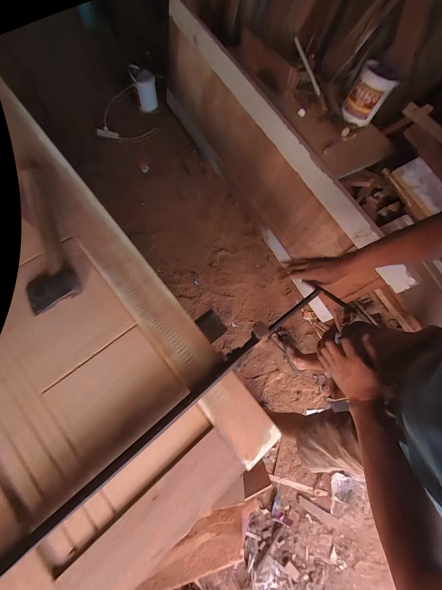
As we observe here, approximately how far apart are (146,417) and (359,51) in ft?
8.85

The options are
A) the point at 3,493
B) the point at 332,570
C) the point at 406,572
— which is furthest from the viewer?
the point at 332,570

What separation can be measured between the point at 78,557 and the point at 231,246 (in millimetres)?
1394

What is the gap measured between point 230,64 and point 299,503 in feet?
8.03

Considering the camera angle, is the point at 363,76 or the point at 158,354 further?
the point at 363,76

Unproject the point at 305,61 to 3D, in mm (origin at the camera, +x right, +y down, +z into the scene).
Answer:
(483, -1336, 1257)

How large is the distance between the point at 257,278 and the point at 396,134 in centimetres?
97.7

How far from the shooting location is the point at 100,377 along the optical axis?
48.7cm

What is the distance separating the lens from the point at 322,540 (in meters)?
1.04

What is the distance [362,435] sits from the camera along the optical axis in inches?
15.26

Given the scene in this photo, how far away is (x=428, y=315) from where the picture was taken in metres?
1.03

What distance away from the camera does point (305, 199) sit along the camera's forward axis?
117.6cm

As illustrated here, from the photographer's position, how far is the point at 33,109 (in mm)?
1306

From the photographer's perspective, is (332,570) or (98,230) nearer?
(98,230)

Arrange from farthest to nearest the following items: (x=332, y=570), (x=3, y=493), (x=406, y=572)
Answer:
(x=332, y=570) → (x=3, y=493) → (x=406, y=572)

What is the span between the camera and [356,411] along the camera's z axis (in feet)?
1.35

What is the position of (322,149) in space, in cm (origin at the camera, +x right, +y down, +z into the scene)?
(51.1, -72.9, 110.1)

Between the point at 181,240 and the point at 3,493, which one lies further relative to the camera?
the point at 181,240

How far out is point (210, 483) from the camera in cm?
44.1

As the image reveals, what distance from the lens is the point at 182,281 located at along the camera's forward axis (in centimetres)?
138.5

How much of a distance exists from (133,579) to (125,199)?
155.7 centimetres

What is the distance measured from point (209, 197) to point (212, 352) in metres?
1.30

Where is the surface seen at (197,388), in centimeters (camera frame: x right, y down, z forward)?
(-5.2, 20.8, 48.5)
